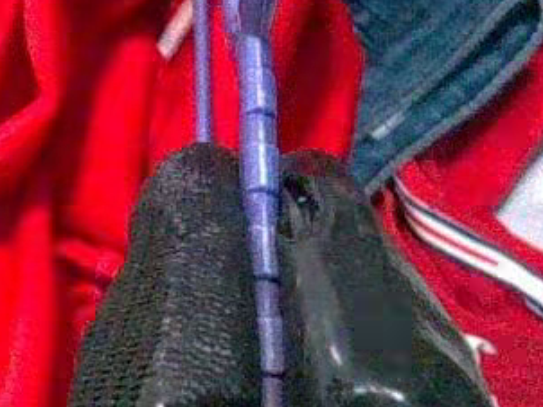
Given the surface at <516, 209> and the surface at <38, 389>, return the one farther from the camera. The surface at <516, 209>.
Is the surface at <401, 281> or is the surface at <164, 4> the farther one from the camera? The surface at <164, 4>.
Please give distance of the surface at <516, 209> from the surface at <328, 9>. 0.092 meters.
Guess how far the surface at <328, 9> is from the lens. 0.252 meters.
Not the pixel distance, the real one: how far is the surface at <401, 281> from the surface at <90, 364>? 0.029 meters.
